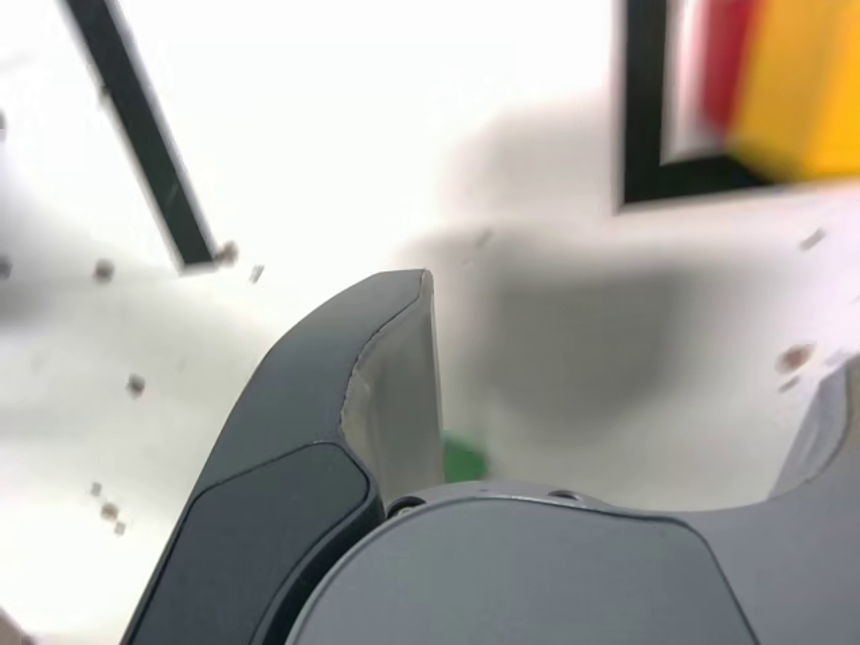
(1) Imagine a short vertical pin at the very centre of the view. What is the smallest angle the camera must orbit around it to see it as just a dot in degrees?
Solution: 31
